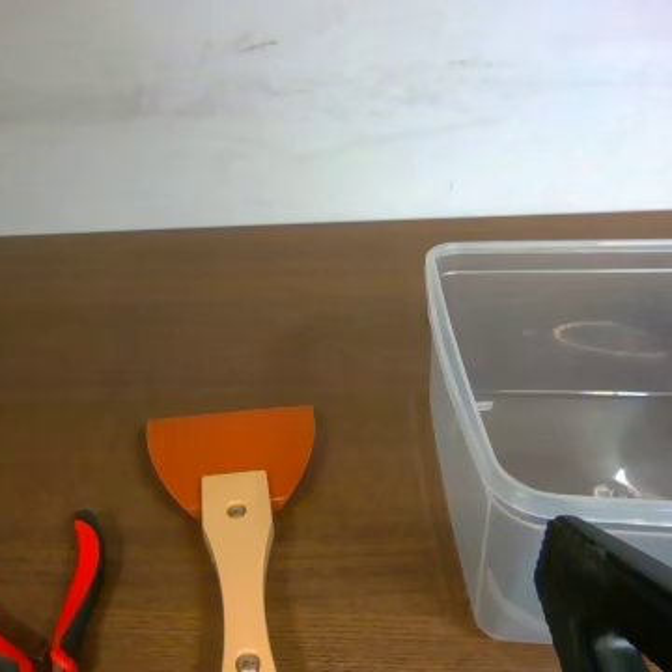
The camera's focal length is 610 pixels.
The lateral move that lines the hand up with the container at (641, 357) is 220 mm right.
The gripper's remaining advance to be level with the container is 232 mm.
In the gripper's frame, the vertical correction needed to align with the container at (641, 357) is 89 mm down.
